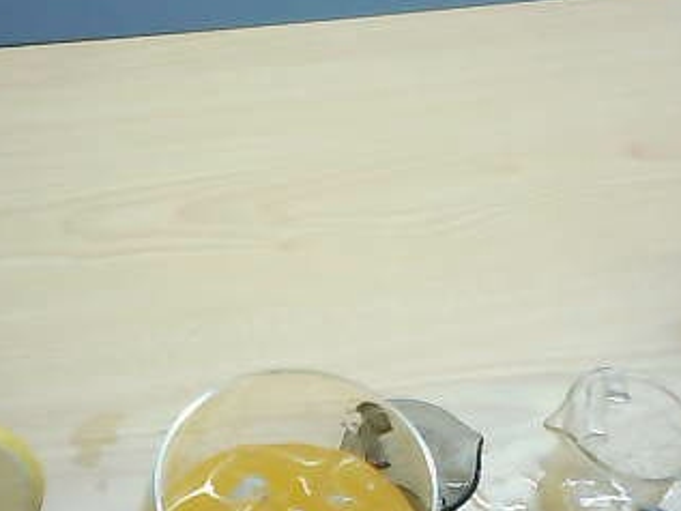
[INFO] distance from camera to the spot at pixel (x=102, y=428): 46.0 centimeters
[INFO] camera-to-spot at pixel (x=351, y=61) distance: 71.4 centimeters
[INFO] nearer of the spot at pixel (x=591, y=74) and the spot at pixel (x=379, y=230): The spot at pixel (x=379, y=230)
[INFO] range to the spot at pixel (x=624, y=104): 70.6 centimeters
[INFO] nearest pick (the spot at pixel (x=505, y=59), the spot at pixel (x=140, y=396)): The spot at pixel (x=140, y=396)
